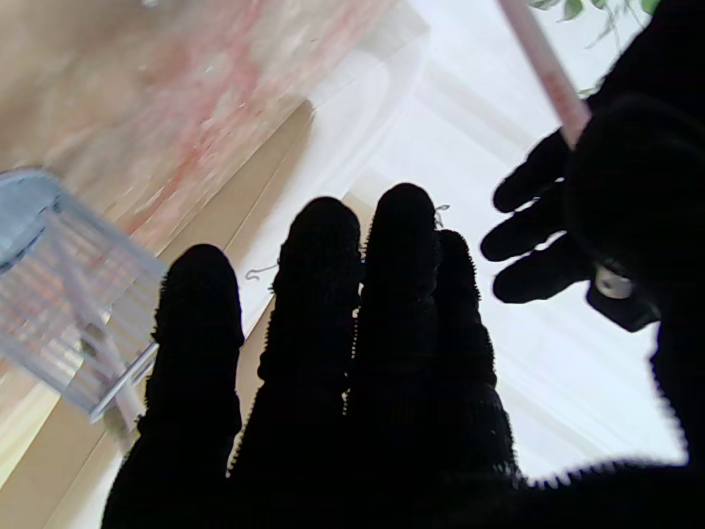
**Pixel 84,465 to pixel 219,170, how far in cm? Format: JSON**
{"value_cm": 35.8}

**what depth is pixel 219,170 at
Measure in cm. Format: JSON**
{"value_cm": 47.5}

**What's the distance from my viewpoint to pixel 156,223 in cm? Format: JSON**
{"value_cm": 42.4}

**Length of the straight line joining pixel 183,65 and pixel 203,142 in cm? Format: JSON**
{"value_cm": 12.4}

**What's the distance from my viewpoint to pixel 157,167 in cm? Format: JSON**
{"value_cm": 33.1}

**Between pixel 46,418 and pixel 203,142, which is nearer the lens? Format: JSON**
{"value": "pixel 203,142"}

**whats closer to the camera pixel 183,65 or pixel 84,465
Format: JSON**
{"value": "pixel 183,65"}

